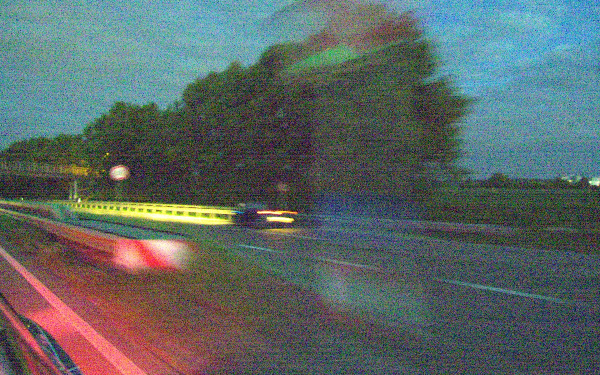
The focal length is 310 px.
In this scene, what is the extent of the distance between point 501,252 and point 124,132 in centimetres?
4253

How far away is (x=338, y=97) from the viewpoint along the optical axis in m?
2.39

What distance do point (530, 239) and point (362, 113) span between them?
1524 centimetres

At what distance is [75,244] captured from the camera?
8.61m

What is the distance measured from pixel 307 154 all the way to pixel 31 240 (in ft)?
58.4

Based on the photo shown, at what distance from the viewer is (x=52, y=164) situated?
61766 millimetres

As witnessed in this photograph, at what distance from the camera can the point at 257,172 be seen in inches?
1086

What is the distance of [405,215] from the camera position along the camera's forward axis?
17.6m

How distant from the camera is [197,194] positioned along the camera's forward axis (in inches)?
1297

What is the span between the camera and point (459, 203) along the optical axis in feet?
59.1

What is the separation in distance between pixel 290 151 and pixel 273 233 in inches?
490

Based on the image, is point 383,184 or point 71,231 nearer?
point 71,231

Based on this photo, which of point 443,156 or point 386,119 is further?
point 443,156

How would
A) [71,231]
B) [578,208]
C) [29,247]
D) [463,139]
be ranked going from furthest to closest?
[463,139], [578,208], [29,247], [71,231]

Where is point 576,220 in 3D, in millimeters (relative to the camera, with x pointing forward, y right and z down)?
(13812, 12441, 1470)

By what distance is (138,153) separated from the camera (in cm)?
3997

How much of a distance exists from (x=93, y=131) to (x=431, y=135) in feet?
175

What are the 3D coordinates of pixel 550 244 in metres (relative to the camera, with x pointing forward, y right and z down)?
(11.37, 9.30, 2.07)

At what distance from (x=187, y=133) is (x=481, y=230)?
26.7m

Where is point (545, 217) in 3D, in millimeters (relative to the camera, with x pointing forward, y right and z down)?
(14593, 11709, 1412)

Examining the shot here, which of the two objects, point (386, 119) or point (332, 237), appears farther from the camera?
point (386, 119)

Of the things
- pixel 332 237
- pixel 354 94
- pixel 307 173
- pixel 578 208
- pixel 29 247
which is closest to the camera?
pixel 354 94

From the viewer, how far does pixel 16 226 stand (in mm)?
10789
